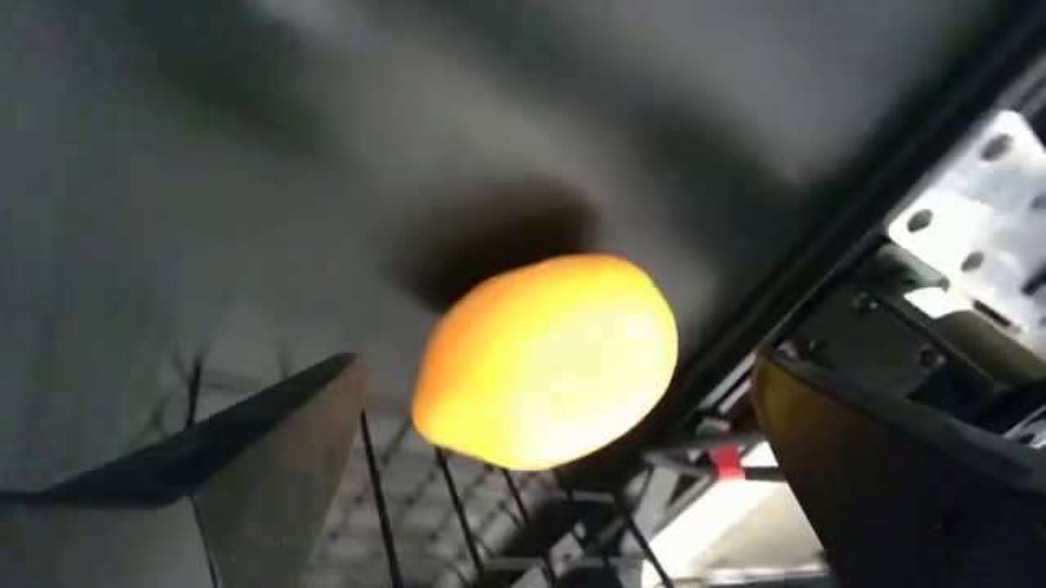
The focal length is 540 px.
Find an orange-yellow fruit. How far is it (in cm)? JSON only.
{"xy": [549, 353], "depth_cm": 13.3}
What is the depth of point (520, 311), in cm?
13.2
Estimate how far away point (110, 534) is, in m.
0.05
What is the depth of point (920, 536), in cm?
6.9
